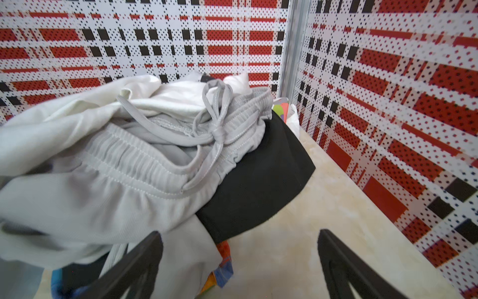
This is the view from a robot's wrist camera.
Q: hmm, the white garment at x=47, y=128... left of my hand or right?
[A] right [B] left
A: B
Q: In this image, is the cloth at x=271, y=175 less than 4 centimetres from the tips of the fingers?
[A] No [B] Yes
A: A
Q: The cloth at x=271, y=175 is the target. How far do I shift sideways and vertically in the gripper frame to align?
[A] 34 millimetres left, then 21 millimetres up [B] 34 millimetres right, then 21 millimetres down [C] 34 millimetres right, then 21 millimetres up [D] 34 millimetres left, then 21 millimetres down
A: B
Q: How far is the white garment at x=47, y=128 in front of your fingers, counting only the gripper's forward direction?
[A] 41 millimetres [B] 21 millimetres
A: A
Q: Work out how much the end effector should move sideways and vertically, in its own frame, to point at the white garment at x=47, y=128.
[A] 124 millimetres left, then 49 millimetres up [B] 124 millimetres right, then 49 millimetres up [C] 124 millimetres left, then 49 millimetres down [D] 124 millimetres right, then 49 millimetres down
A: A
